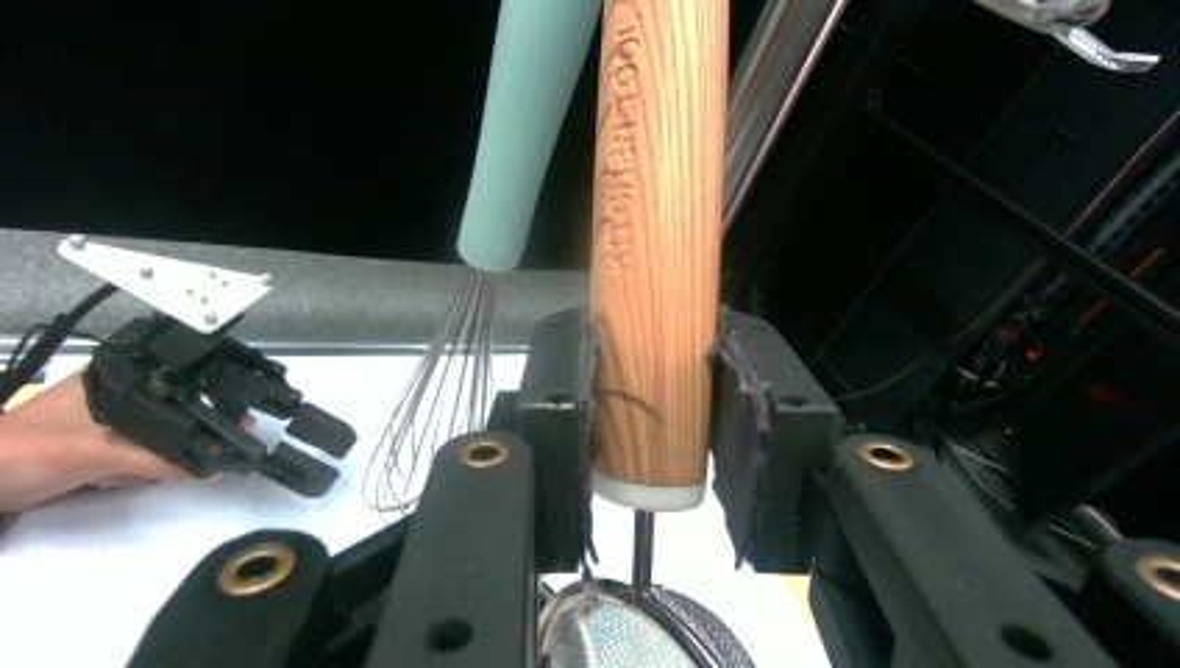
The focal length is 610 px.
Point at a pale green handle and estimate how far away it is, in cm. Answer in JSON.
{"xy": [488, 229], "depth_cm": 18.9}
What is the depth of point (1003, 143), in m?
1.240
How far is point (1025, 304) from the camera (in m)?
1.660
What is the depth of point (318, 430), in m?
0.375
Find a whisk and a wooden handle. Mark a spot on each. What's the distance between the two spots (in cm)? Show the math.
Whisk: at (530, 104), depth ≈ 16.5 cm
Wooden handle: at (660, 73), depth ≈ 9.3 cm
Difference in the image plane ≈ 3.5 cm
Depth difference = 16.5 - 9.3 = 7.2 cm
Straight-line distance = √(difference in the image plane² + depth difference²) = √(3.5² + 7.2²) = 8.0 cm
